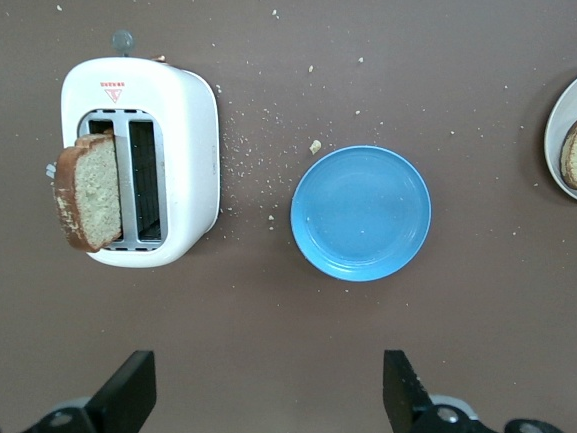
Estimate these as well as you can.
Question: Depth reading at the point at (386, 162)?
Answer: 0.535 meters.

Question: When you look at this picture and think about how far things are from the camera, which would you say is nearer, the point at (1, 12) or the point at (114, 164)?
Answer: The point at (114, 164).

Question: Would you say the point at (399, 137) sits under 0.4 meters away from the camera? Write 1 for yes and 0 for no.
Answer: 0

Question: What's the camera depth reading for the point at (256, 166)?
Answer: 0.556 meters.

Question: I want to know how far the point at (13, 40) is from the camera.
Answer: 0.525 meters.

